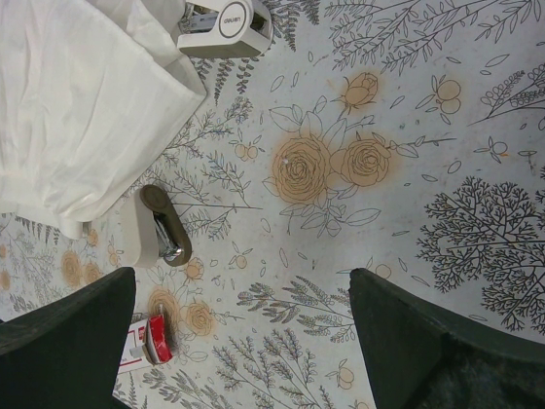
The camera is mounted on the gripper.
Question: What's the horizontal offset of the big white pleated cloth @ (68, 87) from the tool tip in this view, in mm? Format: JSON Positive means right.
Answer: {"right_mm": -143}

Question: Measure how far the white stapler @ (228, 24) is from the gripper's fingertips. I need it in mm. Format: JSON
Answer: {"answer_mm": 160}

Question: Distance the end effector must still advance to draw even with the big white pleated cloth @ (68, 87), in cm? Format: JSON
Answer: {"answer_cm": 20}

